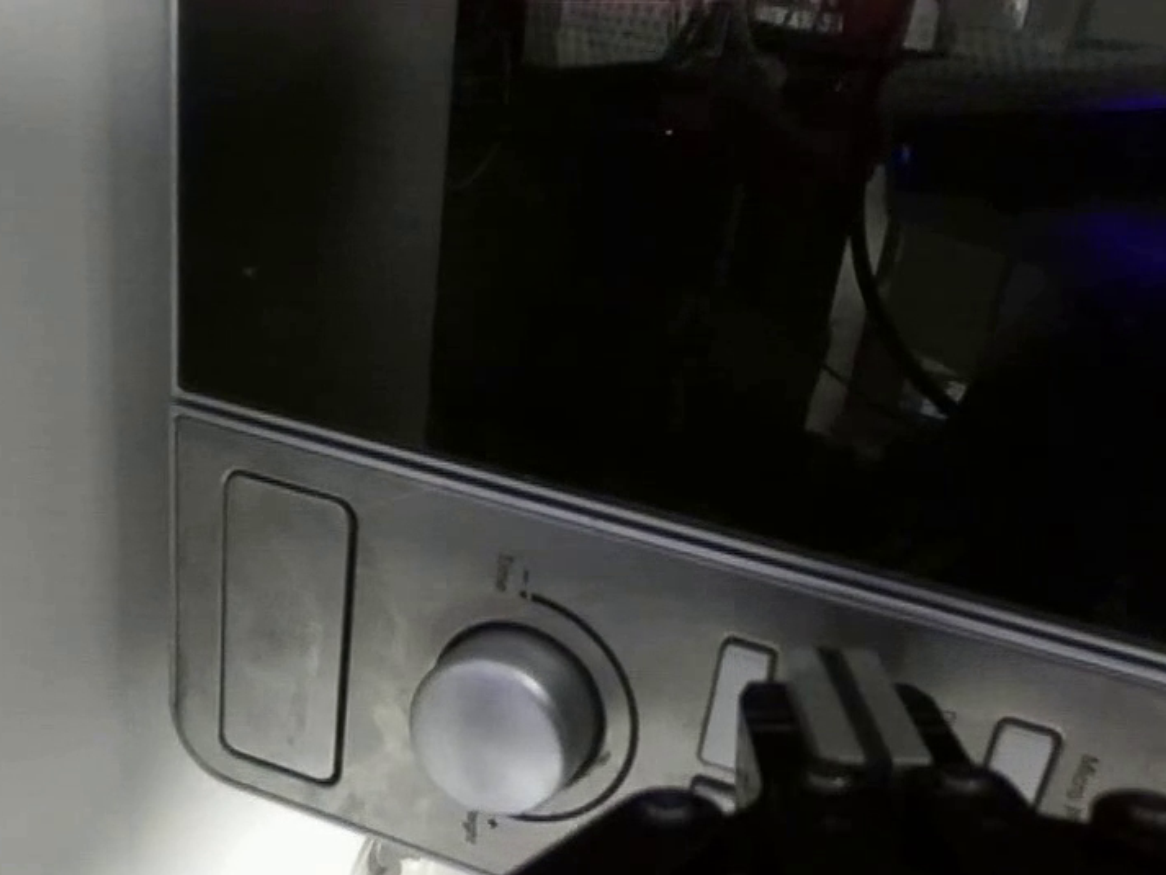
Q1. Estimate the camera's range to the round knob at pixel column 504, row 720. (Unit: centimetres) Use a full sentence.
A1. The camera sees the round knob at pixel column 504, row 720 at a depth of 20.3 cm.

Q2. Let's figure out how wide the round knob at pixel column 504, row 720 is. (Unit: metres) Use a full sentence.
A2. The true width of the round knob at pixel column 504, row 720 is 0.034 m.

